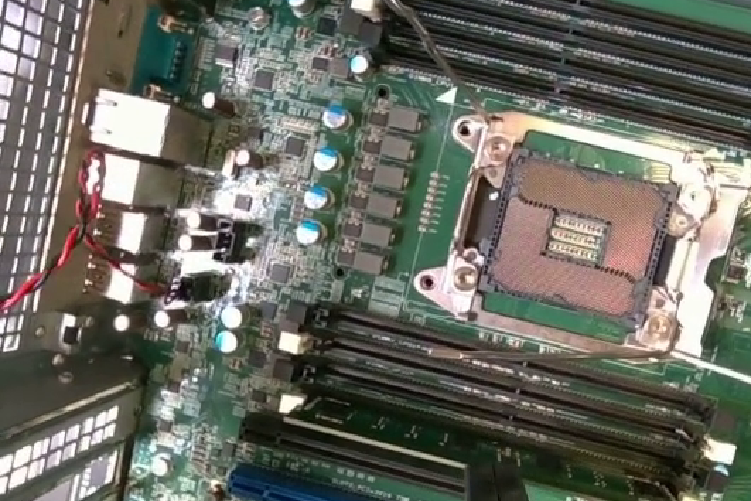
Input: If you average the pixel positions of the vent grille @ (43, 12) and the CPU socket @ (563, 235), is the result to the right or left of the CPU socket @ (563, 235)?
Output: left
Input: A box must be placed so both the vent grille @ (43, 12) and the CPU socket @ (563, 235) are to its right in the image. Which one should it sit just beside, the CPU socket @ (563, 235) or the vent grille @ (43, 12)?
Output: the vent grille
